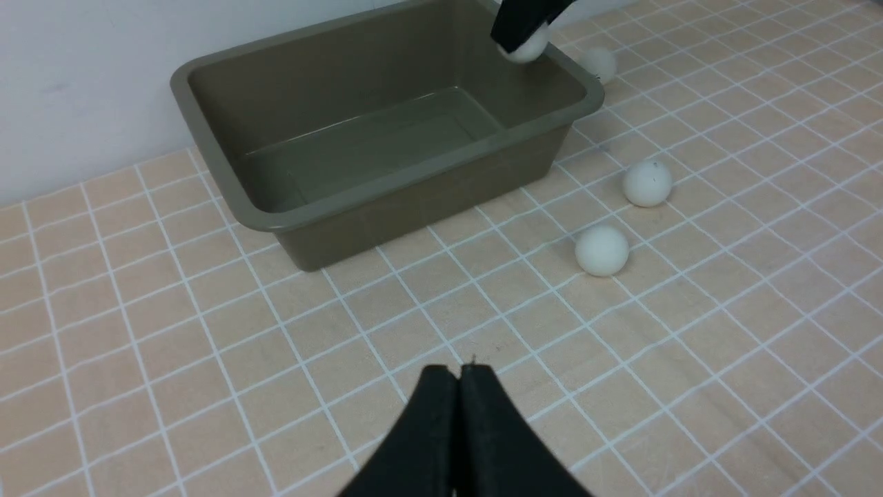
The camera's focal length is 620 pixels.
If I'm looking through this camera, how far away is the white table tennis ball at (602, 244)? Roughly is fine.
19 in
Would the white table tennis ball at (602, 244) go between two walls 2.2 in apart?
yes
